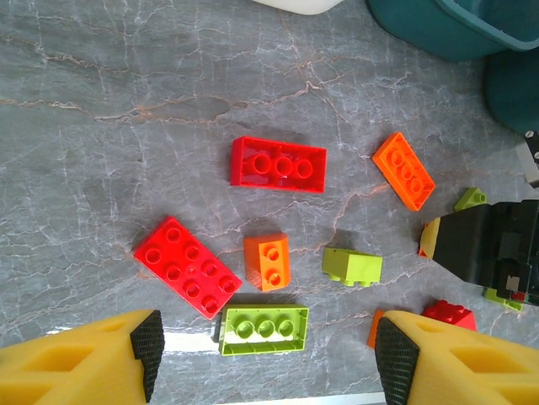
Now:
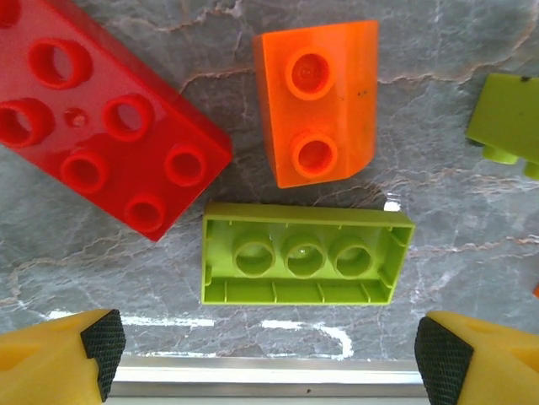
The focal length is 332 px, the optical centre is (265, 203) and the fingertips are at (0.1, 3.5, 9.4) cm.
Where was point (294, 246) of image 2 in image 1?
[261, 322]
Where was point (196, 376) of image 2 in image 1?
out of view
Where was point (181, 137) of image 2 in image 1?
[226, 275]
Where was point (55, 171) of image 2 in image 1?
[181, 291]
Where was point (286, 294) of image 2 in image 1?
[259, 349]
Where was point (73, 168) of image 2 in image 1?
[188, 289]
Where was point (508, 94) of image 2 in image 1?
[331, 255]
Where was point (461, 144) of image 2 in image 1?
[320, 274]
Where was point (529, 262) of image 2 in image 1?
[360, 328]
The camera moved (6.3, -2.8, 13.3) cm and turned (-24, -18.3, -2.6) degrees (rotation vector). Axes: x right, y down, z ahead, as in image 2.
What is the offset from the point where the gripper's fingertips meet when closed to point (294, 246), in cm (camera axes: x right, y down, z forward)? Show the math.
Match in image 1: (261, 322)
Lens distortion: small
Corrected for the turn = (261, 322) rotated by (24, 18.3, 2.6) degrees = (367, 181)
Disparity in x = 367 - 294 = 73 px
Pixels from centre = 367 - 265 = 102 px
Depth = (focal length * move right - pixels from centre * move ahead) / disparity = (332 * 6.3 - 102 * 13.3) / 73 = (2091.6 - 1356.6) / 73 = 735 / 73 = 10.1 cm
Right of the camera = (x - centre x) * depth / focal length = (294 - 265) * 10.1 / 332 = 0.9 cm
Down from the camera = (y - centre y) * depth / focal length = (246 - 203) * 10.1 / 332 = 1.3 cm
Offset = (right, down, depth) - fingertips = (0.9, 1.3, 10.1) - (0.1, 3.5, 9.4) = (0.8, -2.2, 0.7) cm
Between the fingers? no
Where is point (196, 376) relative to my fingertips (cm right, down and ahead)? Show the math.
Match in image 1: out of view, so can't triangulate
Depth by eye ≈ 14.6 cm
Right of the camera = (x - centre x) * depth / focal length = (196 - 265) * 14.6 / 332 = -3.0 cm
Down from the camera = (y - centre y) * depth / focal length = (376 - 203) * 14.6 / 332 = 7.6 cm
Offset = (right, down, depth) - fingertips = (-3.0, 7.6, 14.6) - (0.1, 3.5, 9.4) = (-3.1, 4.1, 5.2) cm
Between the fingers? no
